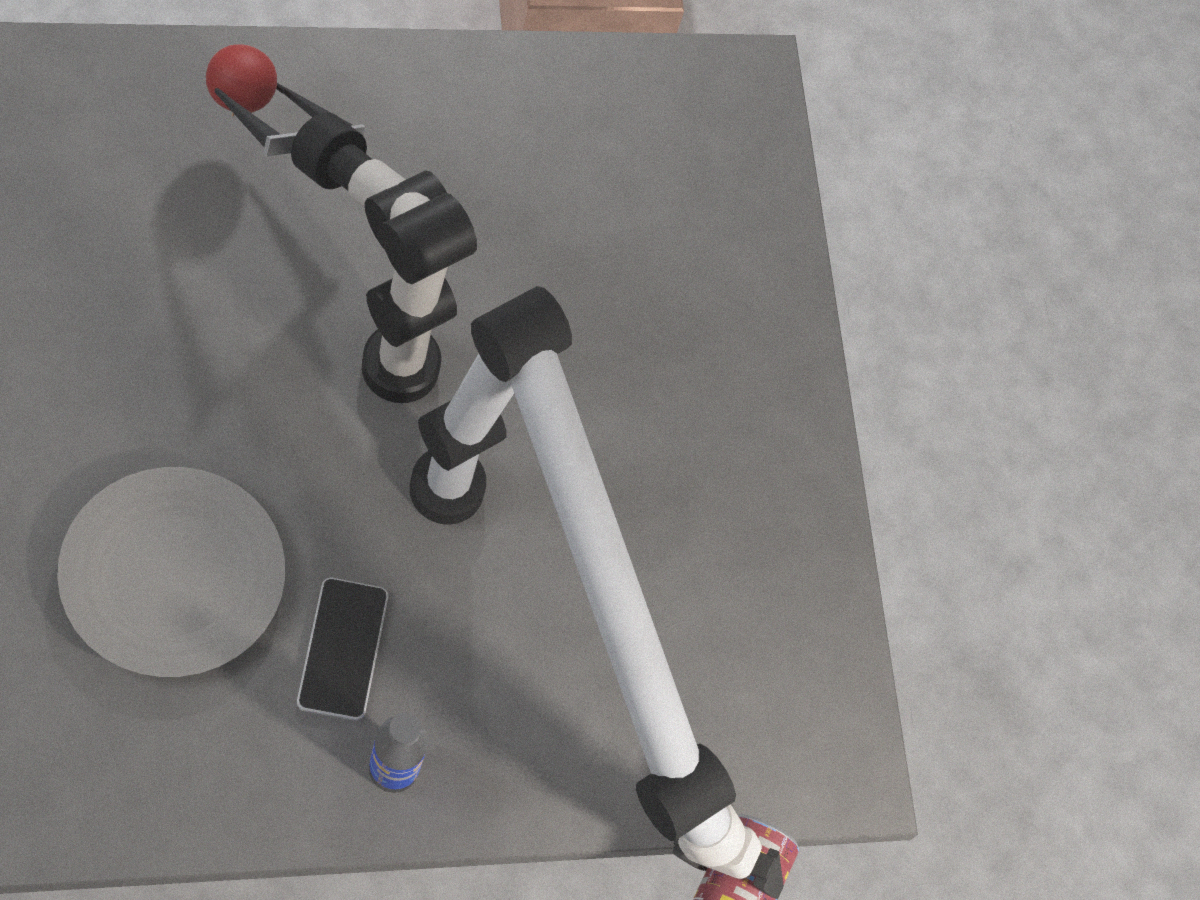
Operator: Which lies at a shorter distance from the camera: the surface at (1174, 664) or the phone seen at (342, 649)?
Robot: the phone seen at (342, 649)
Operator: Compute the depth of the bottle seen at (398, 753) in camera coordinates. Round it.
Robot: 2.0 m
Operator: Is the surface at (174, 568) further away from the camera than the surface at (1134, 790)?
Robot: no
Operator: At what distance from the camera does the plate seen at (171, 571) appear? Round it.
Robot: 2.1 m
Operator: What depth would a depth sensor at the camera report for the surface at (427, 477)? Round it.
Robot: 2.2 m
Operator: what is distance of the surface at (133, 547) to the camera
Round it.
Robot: 2.2 m
